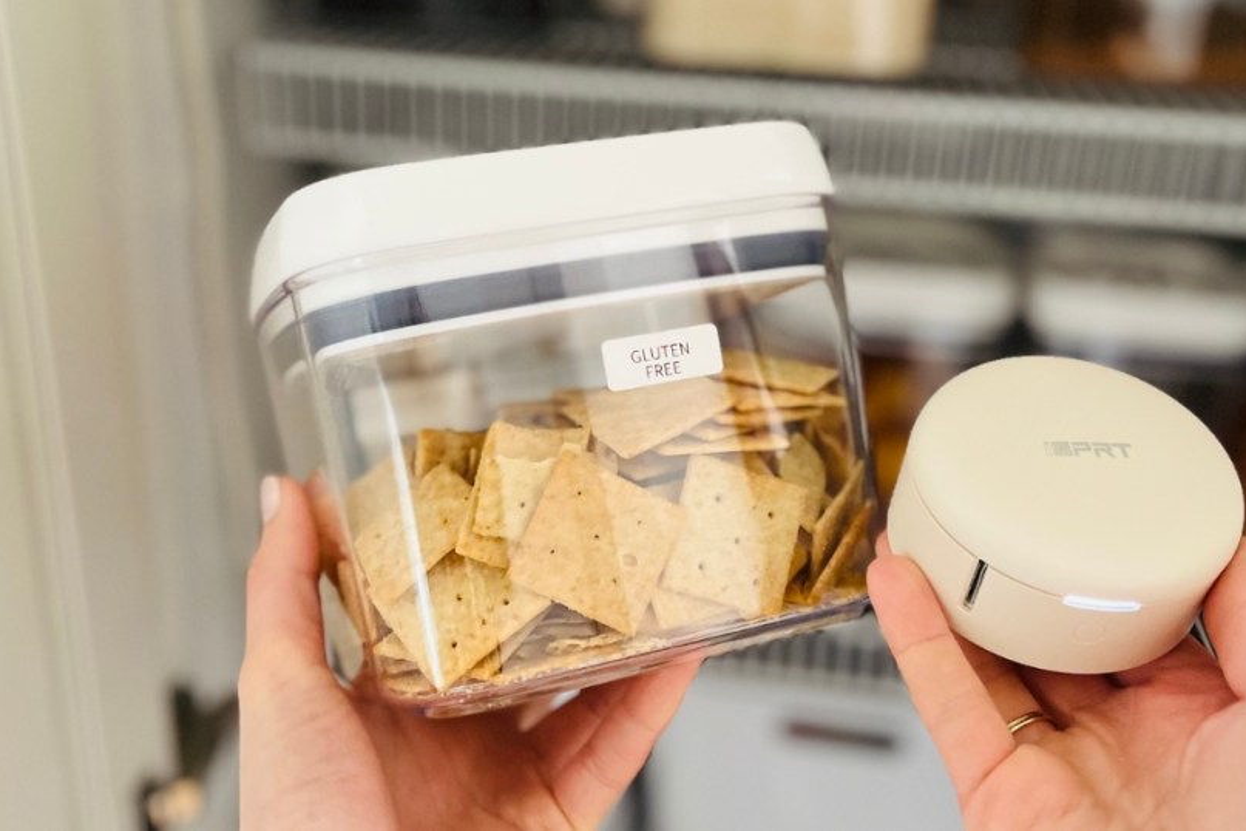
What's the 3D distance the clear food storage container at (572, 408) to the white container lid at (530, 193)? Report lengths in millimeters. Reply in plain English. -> Between the clear food storage container at (572, 408) and the white container lid at (530, 193), the distance is 67 millimetres.
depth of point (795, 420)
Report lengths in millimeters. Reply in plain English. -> The depth of point (795, 420) is 448 millimetres.
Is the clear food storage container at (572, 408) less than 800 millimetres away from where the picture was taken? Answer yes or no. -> yes
